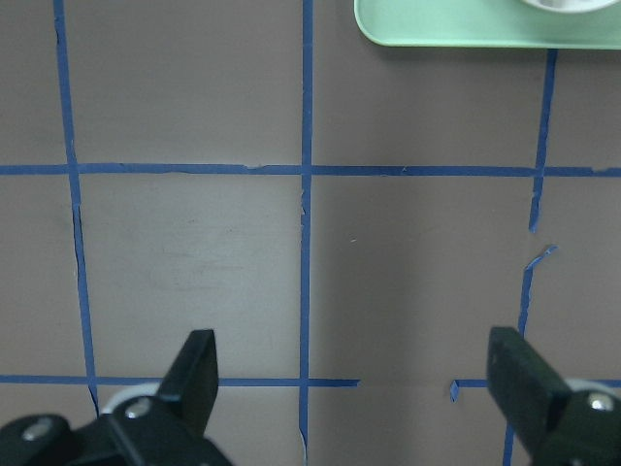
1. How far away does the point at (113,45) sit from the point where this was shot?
432mm
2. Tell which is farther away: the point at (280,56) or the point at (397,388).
the point at (397,388)
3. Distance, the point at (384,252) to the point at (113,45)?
335mm
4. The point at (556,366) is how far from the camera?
499mm
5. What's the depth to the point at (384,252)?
473mm
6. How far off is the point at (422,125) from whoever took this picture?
448mm
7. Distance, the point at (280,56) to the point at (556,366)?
439mm
